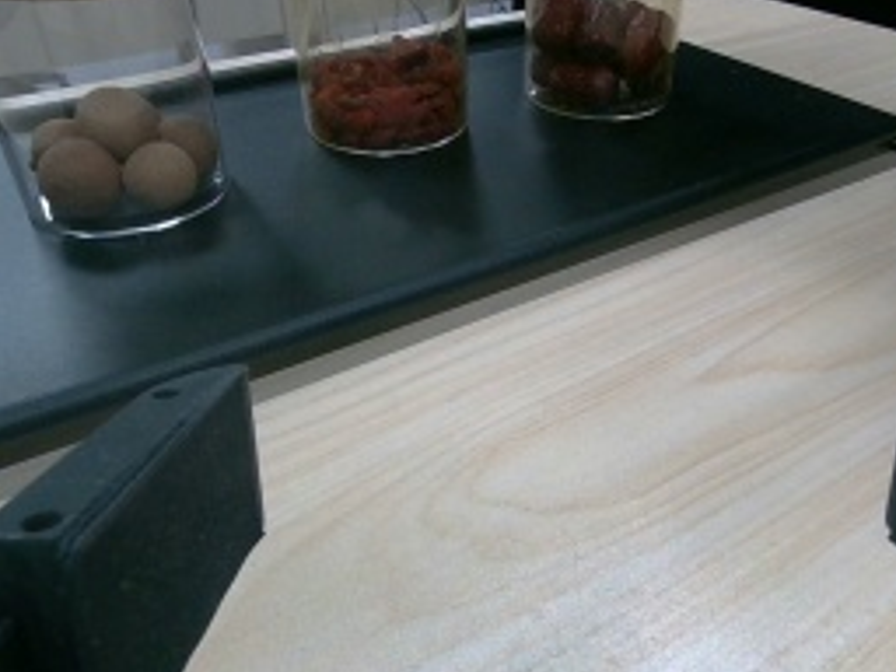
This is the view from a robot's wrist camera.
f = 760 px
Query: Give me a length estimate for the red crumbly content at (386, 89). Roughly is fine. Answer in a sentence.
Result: Physically, the red crumbly content at (386, 89) is about 6 cm in length.
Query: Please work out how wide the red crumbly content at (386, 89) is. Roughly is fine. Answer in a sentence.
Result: A gripper closing on the red crumbly content at (386, 89) needs an opening of about 4 cm.
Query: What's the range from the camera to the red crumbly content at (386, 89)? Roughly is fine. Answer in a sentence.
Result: The camera sees the red crumbly content at (386, 89) at a depth of 27 cm.
